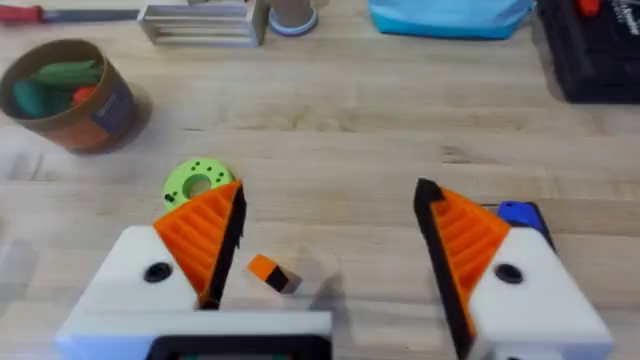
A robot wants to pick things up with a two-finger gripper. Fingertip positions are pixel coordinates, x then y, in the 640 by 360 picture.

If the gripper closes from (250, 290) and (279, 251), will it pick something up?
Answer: Yes

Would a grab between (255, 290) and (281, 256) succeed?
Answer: Yes

